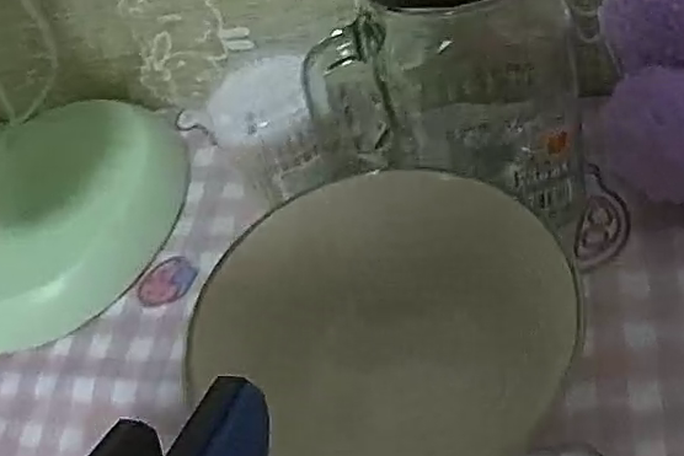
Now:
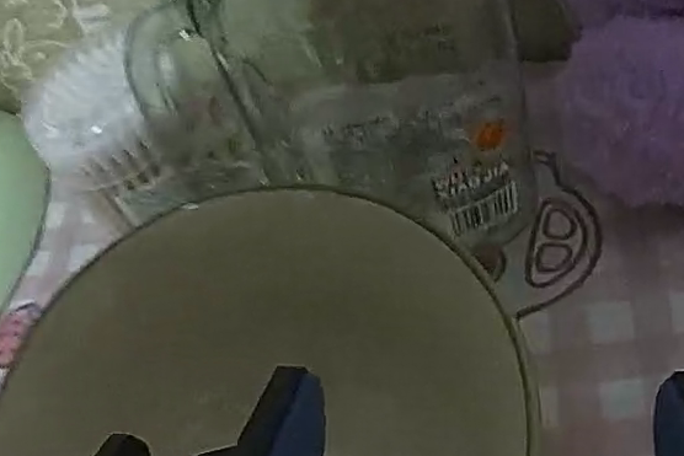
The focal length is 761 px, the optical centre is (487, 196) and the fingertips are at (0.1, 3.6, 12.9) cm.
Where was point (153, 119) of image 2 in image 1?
[318, 117]
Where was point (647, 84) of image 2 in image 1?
[668, 114]
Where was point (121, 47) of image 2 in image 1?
[299, 62]
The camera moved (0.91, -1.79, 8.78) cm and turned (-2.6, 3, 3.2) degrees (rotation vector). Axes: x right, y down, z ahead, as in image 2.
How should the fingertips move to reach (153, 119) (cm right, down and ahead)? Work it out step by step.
In image 1: (318, 117)
Lens distortion: too large to triangulate
Estimated depth ≈ 20.0 cm
Right of the camera ≈ -9.5 cm
Down from the camera ≈ -2.2 cm
From the fingertips = (right, down, depth) - fingertips = (-9.5, -2.2, 20.0) - (0.1, 3.6, 12.9) = (-9.6, -5.8, 7.1) cm
Between the fingers? no
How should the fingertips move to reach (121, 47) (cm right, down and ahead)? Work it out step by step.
In image 1: (299, 62)
Lens distortion: too large to triangulate
Estimated depth ≈ 22.0 cm
Right of the camera ≈ -11.7 cm
Down from the camera ≈ -4.8 cm
From the fingertips = (right, down, depth) - fingertips = (-11.7, -4.8, 22.0) - (0.1, 3.6, 12.9) = (-11.8, -8.4, 9.1) cm
Between the fingers? no
